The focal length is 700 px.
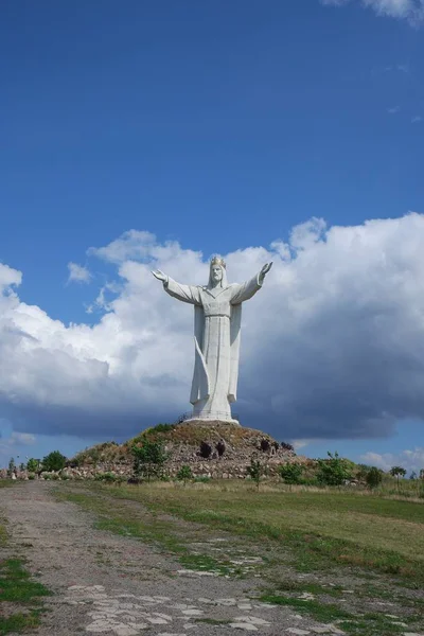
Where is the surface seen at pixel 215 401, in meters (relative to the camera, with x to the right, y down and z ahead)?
(0.29, 6.44, 53.78)

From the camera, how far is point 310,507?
25375mm

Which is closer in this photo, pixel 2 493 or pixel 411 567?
pixel 411 567

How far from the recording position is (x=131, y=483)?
117ft

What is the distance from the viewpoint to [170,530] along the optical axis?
16812 millimetres

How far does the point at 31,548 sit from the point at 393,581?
639 centimetres

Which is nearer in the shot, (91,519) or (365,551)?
(365,551)

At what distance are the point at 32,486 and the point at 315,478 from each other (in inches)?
681

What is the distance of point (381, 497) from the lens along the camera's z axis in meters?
33.0

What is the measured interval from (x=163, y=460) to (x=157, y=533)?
24241 millimetres

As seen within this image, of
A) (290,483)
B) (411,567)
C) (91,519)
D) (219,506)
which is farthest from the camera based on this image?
(290,483)

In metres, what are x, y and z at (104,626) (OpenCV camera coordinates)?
(-1.09, 3.13, 7.05)

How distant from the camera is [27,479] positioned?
126 feet

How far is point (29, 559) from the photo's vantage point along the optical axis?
1132 centimetres

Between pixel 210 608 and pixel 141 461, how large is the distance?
105 ft

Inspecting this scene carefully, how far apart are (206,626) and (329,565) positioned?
588 centimetres

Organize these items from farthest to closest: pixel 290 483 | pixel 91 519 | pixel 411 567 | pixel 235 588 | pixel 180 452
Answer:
pixel 180 452 → pixel 290 483 → pixel 91 519 → pixel 411 567 → pixel 235 588

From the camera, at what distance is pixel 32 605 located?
26.0 ft

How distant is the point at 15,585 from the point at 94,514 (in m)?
11.1

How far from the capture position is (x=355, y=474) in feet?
150

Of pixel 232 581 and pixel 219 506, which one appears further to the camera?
pixel 219 506

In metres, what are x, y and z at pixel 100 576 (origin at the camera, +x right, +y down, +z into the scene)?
(-1.62, 3.74, 10.09)

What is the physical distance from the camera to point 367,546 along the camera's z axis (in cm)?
1541
